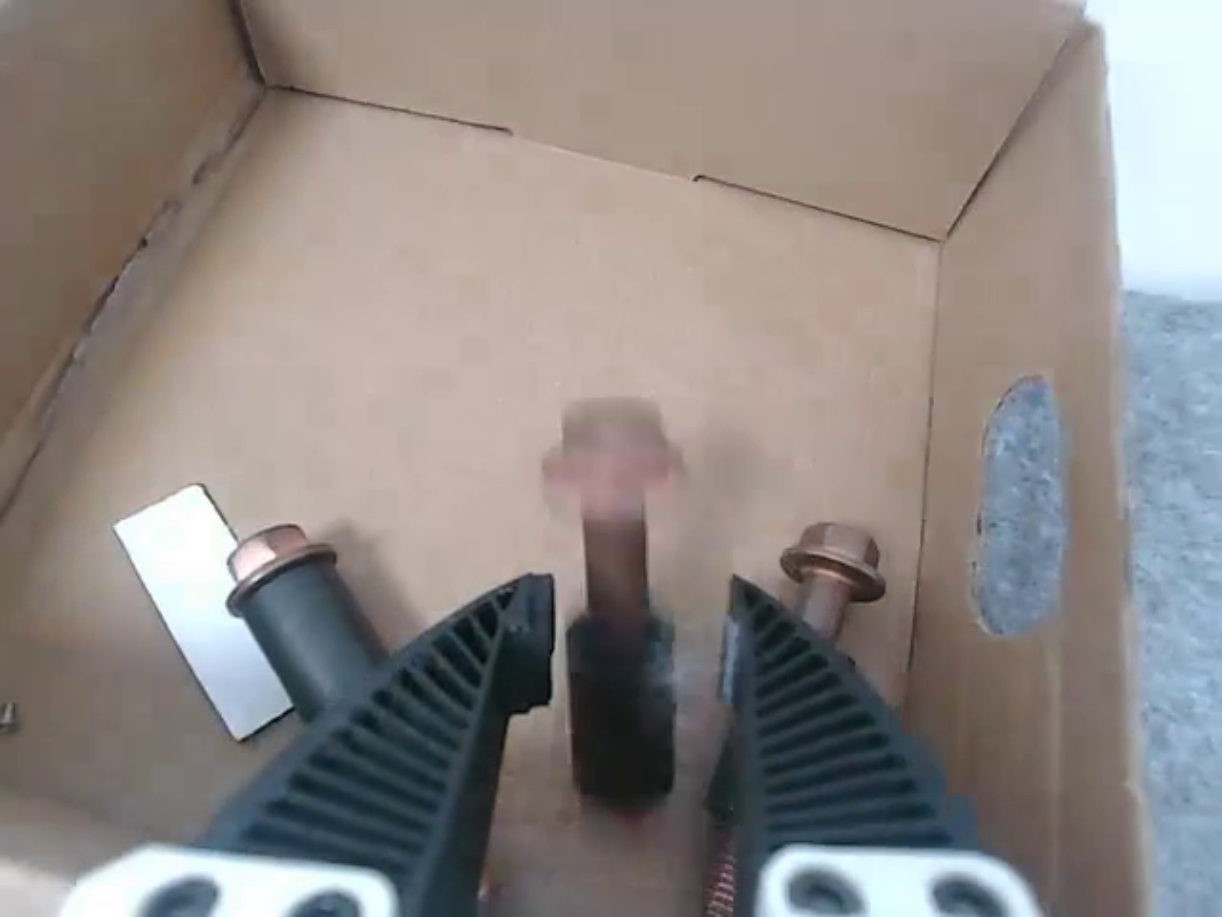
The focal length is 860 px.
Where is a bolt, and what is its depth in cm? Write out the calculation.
Position in the image: (833, 558)
Opposite edges: (801, 538), (860, 603)
Apparent size = √((860 - 801)² + (603 - 538)²) = 88 px
True size ≈ 1.8 cm
Distance = focal length × true size / apparent size = 860 × 1.8 / 88 = 17.6 cm
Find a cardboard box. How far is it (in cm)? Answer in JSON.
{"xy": [319, 287], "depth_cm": 20.0}
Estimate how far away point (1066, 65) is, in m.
0.180
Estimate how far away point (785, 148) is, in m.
0.217
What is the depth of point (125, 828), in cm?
14.7
